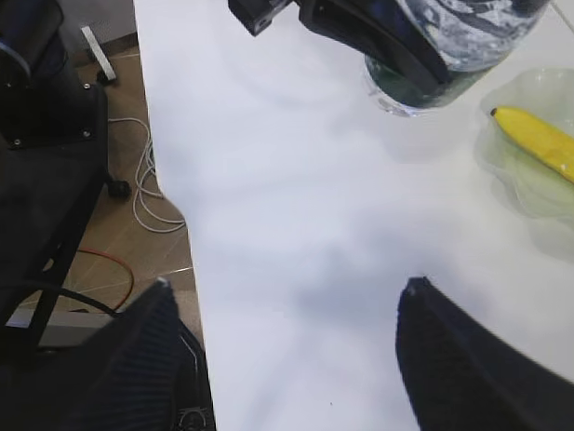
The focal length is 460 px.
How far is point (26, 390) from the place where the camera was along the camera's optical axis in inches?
2.88

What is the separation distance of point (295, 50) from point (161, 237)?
852 mm

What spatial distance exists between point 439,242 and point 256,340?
0.220 m

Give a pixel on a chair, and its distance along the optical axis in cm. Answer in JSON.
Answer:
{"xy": [38, 177], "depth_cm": 51.1}

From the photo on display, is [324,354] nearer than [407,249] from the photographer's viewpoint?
Yes

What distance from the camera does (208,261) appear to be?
1.580 feet

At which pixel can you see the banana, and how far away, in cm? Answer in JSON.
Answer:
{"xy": [540, 144], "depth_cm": 51.2}

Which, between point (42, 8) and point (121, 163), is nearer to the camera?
point (42, 8)

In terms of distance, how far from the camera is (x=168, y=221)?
4.435 feet

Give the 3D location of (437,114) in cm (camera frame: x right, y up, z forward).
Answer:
(19.1, 12.8, 57.3)

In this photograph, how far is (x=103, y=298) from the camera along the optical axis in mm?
1251

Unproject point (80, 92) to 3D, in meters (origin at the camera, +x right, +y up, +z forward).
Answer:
(-0.230, 0.137, 0.508)

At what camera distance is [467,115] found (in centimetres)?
57.2

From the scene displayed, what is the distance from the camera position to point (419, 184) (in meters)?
0.526

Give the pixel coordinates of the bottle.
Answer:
(457,38)

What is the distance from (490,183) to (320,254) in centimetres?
21.9

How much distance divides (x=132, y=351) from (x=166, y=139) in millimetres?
495

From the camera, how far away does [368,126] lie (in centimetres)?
56.3

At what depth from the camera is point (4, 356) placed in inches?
21.72

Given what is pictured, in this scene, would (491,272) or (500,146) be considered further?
(500,146)
